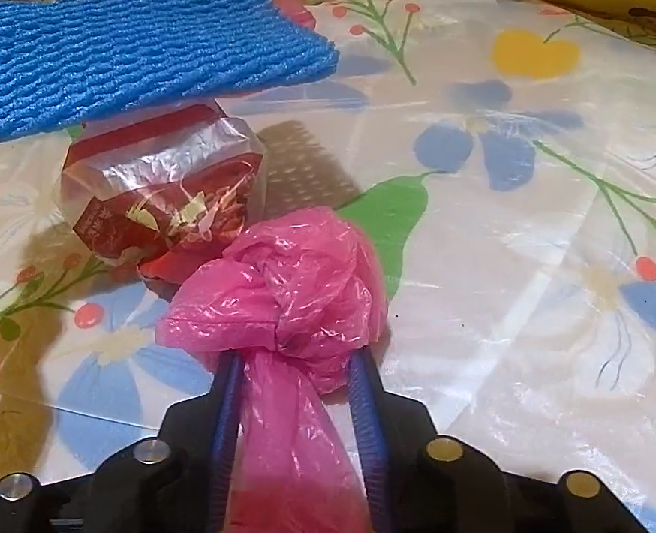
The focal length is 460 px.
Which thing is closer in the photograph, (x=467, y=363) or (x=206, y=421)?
(x=206, y=421)

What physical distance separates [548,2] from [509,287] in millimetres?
273

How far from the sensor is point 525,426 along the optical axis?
0.127 m

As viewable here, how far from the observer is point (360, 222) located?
0.191m

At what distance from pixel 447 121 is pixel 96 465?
227 millimetres

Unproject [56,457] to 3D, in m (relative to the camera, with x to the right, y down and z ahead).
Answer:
(-0.091, 0.066, 0.129)

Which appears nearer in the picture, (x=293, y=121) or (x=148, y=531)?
(x=148, y=531)

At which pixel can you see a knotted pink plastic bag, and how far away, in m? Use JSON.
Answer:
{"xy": [291, 287], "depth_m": 0.118}

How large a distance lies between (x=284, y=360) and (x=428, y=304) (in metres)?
0.064

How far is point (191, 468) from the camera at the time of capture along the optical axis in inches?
2.93

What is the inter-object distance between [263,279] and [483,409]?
0.254 ft

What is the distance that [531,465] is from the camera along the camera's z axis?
119 millimetres

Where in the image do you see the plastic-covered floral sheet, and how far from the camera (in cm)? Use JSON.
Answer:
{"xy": [599, 212], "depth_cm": 18.0}

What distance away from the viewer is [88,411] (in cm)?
14.1

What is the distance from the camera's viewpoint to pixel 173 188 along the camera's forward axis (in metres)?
0.133

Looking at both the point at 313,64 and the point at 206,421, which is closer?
the point at 206,421

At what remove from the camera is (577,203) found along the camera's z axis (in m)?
0.185

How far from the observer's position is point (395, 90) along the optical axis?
0.859 feet

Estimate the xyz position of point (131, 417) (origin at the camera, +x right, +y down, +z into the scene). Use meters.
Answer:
(-0.065, 0.051, 0.139)
